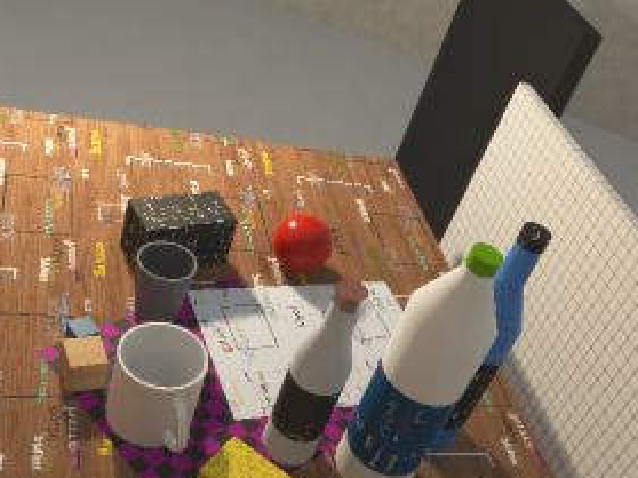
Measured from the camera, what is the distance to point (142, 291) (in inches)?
36.51

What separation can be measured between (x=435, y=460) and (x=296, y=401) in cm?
21.8

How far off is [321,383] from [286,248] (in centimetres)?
32.8

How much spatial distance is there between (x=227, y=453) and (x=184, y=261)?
0.830 ft

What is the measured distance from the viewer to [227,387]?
3.050 ft

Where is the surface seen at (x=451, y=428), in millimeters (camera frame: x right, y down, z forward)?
(151, 217, 924)

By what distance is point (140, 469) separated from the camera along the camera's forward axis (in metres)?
0.810

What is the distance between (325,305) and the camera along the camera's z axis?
1096 millimetres

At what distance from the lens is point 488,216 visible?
148.8 centimetres

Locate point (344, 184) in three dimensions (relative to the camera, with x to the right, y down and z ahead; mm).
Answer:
(41, -90, 1354)

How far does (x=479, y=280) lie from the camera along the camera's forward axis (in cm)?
72.4

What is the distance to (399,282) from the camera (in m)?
1.185

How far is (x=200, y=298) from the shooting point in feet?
3.392
